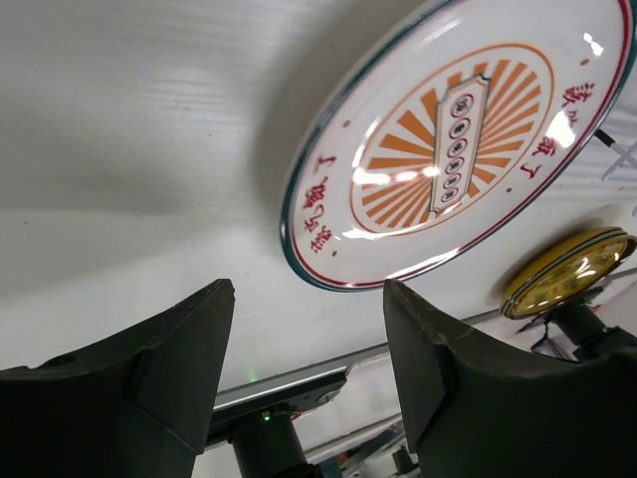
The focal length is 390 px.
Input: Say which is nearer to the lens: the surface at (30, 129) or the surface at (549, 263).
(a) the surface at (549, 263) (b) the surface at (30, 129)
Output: (b)
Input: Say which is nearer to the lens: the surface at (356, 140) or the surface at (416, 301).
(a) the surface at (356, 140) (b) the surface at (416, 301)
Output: (b)
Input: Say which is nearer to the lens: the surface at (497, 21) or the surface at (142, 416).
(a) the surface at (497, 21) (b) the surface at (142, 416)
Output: (b)
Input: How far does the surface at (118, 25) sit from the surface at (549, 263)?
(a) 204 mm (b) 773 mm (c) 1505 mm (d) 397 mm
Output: (d)
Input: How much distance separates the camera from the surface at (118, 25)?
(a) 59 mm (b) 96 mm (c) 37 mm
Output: (b)
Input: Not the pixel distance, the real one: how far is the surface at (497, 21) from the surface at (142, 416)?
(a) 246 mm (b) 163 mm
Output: (b)
